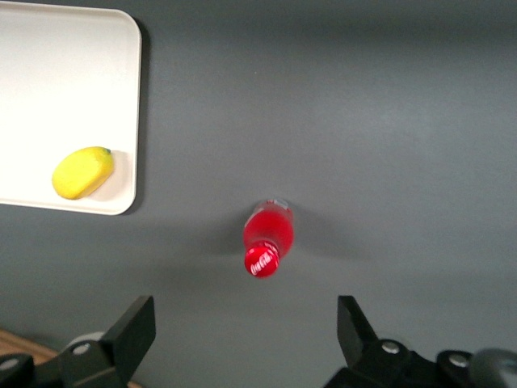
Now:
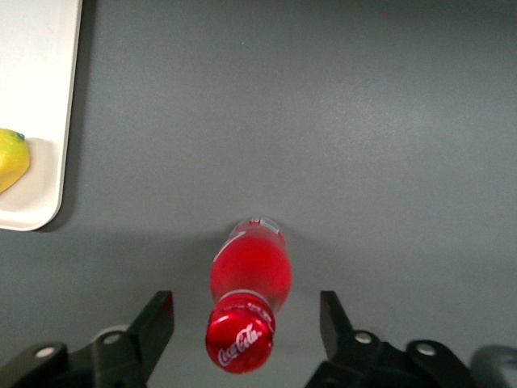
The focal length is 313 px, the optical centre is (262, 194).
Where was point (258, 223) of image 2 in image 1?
[272, 202]
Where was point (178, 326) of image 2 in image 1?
[220, 278]
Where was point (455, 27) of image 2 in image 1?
[416, 46]
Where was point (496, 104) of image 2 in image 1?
[451, 104]
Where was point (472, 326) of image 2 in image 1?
[437, 272]
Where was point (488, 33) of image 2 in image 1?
[442, 49]
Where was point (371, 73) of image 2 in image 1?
[352, 87]
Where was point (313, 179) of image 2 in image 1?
[311, 168]
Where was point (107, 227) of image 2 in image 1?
[167, 210]
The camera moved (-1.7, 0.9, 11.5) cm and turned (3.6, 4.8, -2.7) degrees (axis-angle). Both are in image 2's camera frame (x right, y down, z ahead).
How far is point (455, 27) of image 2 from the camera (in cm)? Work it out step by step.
Match in image 1: (416, 46)
Lens distortion: small
Without the rotation = (416, 46) rotated by (-3.6, -4.8, 2.7) degrees = (387, 81)
Parallax in x = 387 - 455 = -68 px
Pixels from centre = 387 - 262 = 125 px
Depth = (focal length * move right - pixels from centre * move ahead) / parallax = (313 * (-1.7) - 125 * 11.5) / (-68) = (-532.1 - 1437.5) / (-68) = -1969.6 / (-68) = 29.0 cm
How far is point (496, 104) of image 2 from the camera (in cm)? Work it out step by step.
Match in image 1: (451, 104)
Lens distortion: small
Without the rotation = (451, 104) rotated by (-3.6, -4.8, 2.7) degrees = (418, 136)
Parallax in x = 418 - 496 = -78 px
Pixels from centre = 418 - 262 = 156 px
Depth = (focal length * move right - pixels from centre * move ahead) / parallax = (313 * (-1.7) - 156 * 11.5) / (-78) = (-532.1 - 1794) / (-78) = -2326.1 / (-78) = 29.8 cm
